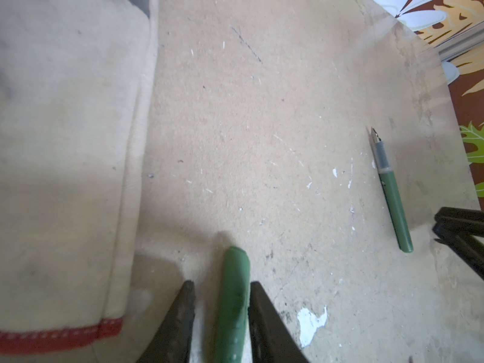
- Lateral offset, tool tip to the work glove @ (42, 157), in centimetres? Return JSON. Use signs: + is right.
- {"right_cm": -6.0}
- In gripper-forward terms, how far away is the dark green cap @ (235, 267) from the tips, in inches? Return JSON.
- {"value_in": 0.4}
